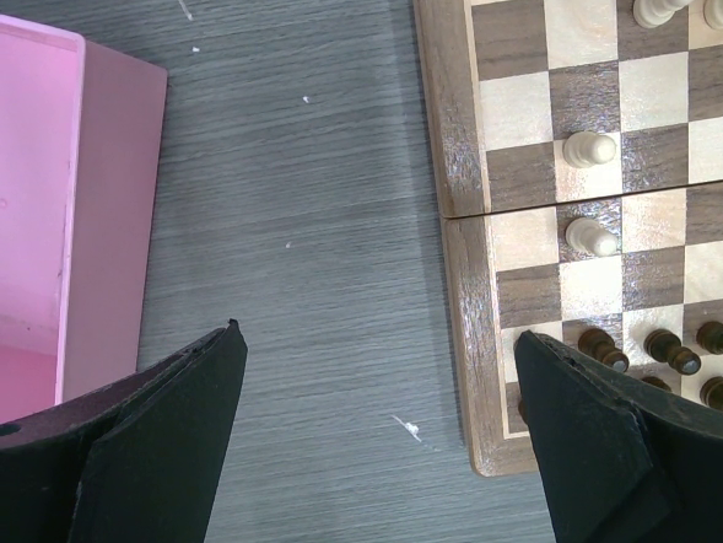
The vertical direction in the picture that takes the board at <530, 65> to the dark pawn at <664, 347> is down.
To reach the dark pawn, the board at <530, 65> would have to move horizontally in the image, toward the right.
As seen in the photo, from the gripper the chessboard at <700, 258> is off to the right.
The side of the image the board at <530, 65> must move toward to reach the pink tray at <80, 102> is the left.
